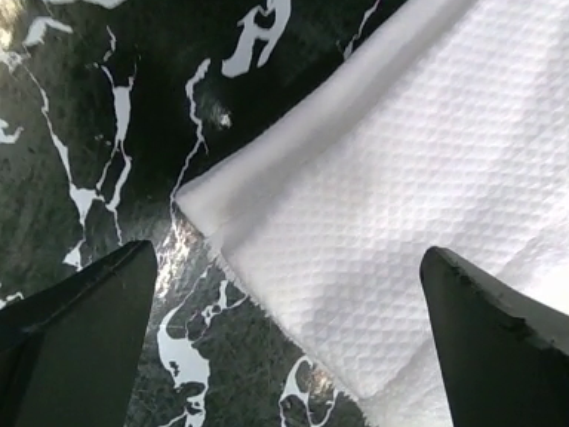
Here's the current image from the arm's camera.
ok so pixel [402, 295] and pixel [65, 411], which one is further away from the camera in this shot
pixel [402, 295]

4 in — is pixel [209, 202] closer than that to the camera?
no

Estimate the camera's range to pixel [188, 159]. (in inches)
about 7 in

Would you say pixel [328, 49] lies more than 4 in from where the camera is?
yes

